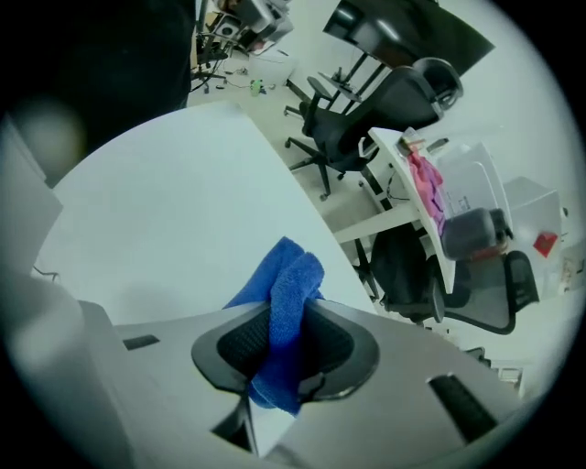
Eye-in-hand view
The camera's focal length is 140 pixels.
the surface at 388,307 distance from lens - 54.8 centimeters
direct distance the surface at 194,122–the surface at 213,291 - 21.2 centimeters
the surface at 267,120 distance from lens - 120.9 centimeters
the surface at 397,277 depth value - 53.4 centimeters
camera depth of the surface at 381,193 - 135.6 centimeters
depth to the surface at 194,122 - 13.6 centimeters
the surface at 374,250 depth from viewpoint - 60.1 centimeters
